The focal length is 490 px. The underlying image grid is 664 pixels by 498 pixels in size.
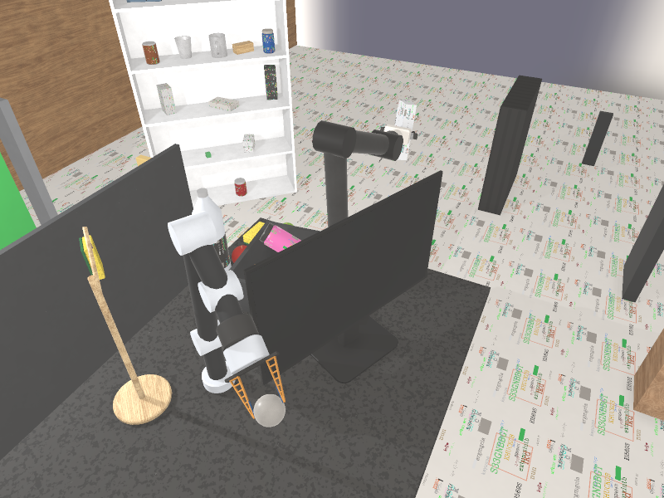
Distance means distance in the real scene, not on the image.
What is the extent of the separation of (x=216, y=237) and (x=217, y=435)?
531 millimetres

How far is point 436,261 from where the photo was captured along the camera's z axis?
9.405 feet

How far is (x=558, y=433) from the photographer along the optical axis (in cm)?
200.4

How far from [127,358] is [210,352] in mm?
184

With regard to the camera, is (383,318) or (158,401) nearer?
(158,401)

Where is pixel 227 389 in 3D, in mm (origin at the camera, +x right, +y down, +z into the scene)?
(-267, 358, 1235)

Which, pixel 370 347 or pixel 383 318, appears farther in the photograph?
pixel 383 318

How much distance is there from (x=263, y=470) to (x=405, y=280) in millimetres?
609

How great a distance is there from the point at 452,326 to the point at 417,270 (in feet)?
0.65

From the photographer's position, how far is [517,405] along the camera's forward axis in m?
2.11

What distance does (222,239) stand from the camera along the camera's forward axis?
4.900 feet

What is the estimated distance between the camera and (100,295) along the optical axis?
3.235 feet

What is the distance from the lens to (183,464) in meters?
1.09

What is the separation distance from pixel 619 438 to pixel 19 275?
2.27 meters

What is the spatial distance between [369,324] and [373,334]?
0.128 ft

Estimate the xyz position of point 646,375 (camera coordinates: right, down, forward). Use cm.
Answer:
(133.0, 53.6, 205.6)

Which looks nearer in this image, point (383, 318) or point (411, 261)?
point (411, 261)

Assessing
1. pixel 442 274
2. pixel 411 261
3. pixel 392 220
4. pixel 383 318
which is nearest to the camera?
pixel 392 220

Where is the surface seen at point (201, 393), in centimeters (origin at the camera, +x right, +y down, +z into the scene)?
(-33.3, 36.6, 123.6)

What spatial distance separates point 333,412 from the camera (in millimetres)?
1191

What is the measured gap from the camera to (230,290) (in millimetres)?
943

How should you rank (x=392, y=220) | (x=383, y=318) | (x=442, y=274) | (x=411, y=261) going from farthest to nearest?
1. (x=442, y=274)
2. (x=383, y=318)
3. (x=411, y=261)
4. (x=392, y=220)

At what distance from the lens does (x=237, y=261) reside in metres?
1.45
